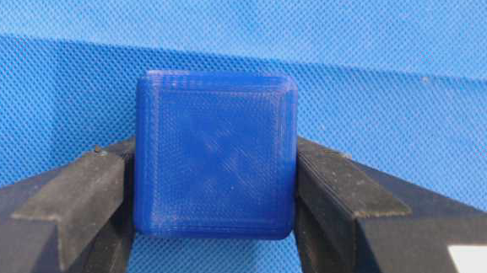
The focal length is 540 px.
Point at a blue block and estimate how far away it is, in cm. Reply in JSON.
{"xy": [218, 134], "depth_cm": 13.0}
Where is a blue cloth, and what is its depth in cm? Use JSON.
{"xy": [371, 16], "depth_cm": 17.0}
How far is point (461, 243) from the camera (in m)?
0.088
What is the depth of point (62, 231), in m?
0.093
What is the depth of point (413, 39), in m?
0.171
